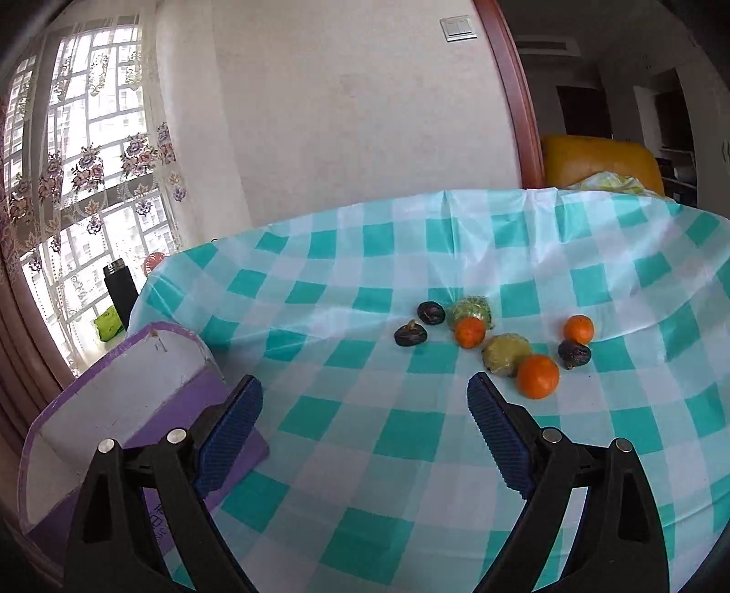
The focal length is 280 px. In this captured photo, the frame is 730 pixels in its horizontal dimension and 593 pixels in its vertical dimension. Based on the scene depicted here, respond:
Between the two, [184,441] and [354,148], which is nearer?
[184,441]

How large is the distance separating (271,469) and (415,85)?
92.4cm

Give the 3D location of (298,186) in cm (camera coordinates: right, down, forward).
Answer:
(-26.1, -44.2, 98.5)

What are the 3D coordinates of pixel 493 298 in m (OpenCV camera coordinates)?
(0.190, -0.007, 0.392)

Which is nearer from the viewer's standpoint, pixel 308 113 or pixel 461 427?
pixel 461 427

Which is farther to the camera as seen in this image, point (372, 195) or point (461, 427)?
point (372, 195)

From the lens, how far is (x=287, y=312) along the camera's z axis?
0.43 metres

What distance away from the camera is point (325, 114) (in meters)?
0.79

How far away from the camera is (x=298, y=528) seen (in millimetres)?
172

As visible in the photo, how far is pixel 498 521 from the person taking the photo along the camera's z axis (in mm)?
143

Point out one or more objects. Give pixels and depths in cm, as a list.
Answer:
- checked tablecloth (411,434): 24.5 cm

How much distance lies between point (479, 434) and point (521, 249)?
29.5 centimetres

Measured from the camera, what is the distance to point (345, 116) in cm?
77.1

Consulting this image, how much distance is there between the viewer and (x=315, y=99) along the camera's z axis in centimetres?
77.5

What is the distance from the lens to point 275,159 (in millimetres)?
897

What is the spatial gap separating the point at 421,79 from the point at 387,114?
6.22 inches

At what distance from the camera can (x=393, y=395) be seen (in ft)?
0.97

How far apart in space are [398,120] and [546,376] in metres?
0.79
